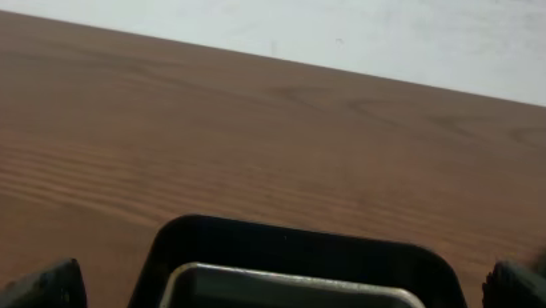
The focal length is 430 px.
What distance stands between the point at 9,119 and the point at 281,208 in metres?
0.274

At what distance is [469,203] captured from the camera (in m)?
0.396

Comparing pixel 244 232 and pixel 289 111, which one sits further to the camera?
pixel 289 111

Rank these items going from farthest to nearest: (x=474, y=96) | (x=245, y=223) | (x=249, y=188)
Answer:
(x=474, y=96)
(x=249, y=188)
(x=245, y=223)

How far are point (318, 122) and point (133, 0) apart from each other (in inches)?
12.42

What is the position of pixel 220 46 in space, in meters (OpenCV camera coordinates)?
(-0.074, -0.152, 0.604)

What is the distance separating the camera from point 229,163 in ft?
1.311

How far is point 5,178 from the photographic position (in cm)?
34.8

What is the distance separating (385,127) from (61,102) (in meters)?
0.349

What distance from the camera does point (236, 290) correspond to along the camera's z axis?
0.286 metres

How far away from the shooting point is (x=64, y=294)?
0.090 meters

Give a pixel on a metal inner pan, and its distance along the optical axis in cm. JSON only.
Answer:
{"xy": [289, 303], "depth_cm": 28.3}

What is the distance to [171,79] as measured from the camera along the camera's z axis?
51.7 cm

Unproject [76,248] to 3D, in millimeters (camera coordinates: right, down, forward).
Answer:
(-134, 64, 301)

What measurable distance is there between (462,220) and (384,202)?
70 mm

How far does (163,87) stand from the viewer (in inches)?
19.67

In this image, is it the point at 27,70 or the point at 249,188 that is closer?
the point at 249,188

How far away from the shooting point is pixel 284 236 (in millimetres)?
280
